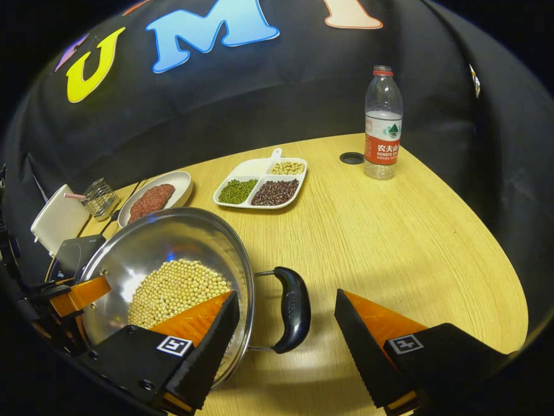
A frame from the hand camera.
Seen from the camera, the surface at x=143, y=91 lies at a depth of sixteen inches.
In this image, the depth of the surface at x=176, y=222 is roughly nine inches.
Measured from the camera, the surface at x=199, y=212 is nine inches away.
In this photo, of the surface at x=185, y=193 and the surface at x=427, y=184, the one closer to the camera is the surface at x=427, y=184.
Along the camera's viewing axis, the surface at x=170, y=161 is twenty-three inches out.
